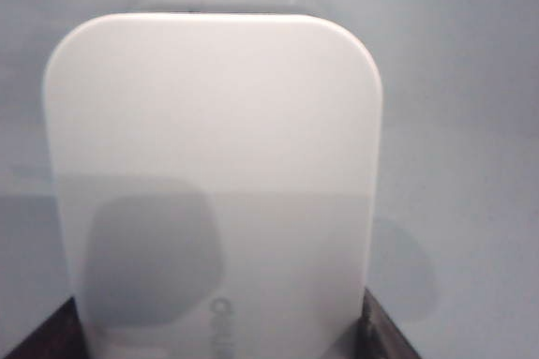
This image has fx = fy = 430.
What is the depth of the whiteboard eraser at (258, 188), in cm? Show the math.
Physical span ≈ 6.1 cm
Endpoints: (56, 188), (374, 188)
Span in pixels = 374 − 56 = 318 px
Depth = focal length × physical span ÷ span in pixels = 430 × 6.1 ÷ 318 = 8.2 cm
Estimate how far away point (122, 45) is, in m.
0.075
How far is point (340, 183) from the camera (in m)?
0.085
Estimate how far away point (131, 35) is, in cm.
7.4
